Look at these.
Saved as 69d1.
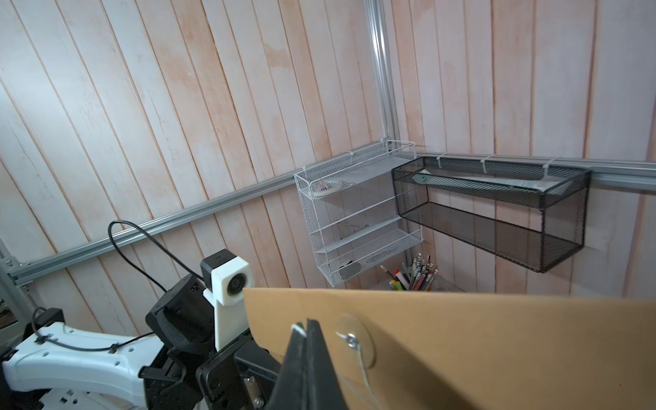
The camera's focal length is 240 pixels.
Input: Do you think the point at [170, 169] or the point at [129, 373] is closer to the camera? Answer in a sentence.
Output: Comparing the point at [170, 169] and the point at [129, 373], the smaller distance from the camera belongs to the point at [129, 373].
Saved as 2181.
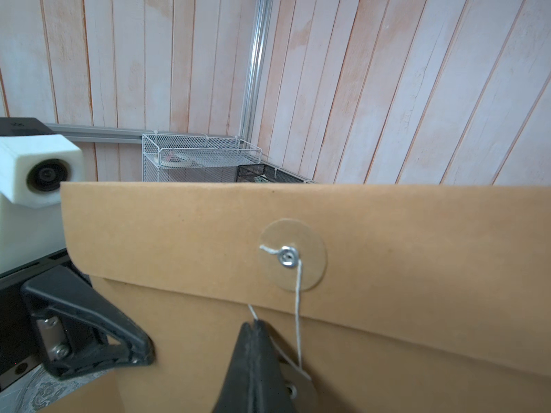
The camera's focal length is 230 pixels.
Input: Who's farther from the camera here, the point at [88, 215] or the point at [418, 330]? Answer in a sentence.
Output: Between the point at [88, 215] and the point at [418, 330], the object deeper in the scene is the point at [88, 215].
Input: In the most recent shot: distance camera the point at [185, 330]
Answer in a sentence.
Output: The camera sees the point at [185, 330] at a depth of 10.7cm.
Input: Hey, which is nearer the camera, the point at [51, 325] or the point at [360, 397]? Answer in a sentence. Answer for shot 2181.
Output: Between the point at [360, 397] and the point at [51, 325], the nearer to the camera turns out to be the point at [360, 397].
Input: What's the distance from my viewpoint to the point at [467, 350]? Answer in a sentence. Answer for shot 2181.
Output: The point at [467, 350] lies at roughly 6.9cm from the camera.
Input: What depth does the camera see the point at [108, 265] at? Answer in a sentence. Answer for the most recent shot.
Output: The camera sees the point at [108, 265] at a depth of 10.7cm.
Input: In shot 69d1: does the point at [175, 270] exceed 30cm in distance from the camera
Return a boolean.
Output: True
